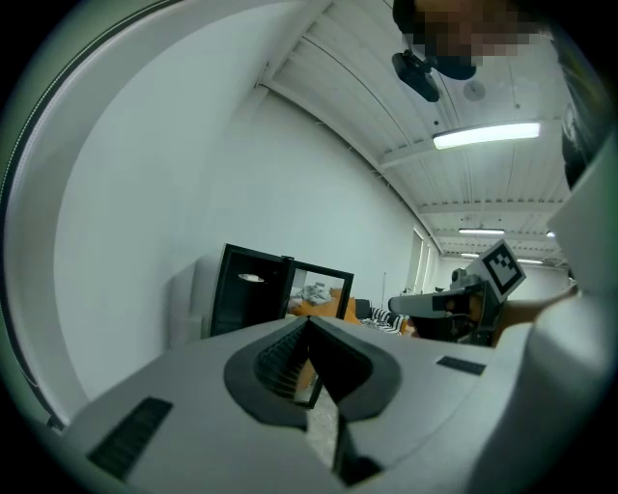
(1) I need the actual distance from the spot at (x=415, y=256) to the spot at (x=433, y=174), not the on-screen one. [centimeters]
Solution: approx 212.8 cm
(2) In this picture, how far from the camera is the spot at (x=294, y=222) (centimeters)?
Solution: Maybe 142.2 cm.
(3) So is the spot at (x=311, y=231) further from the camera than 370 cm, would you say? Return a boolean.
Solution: False
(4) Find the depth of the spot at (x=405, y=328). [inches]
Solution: The camera is 65.1 in from the spot at (x=405, y=328).
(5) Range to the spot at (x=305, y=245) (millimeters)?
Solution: 1501 mm.
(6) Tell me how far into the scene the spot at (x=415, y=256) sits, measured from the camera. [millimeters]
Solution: 3255 mm from the camera.
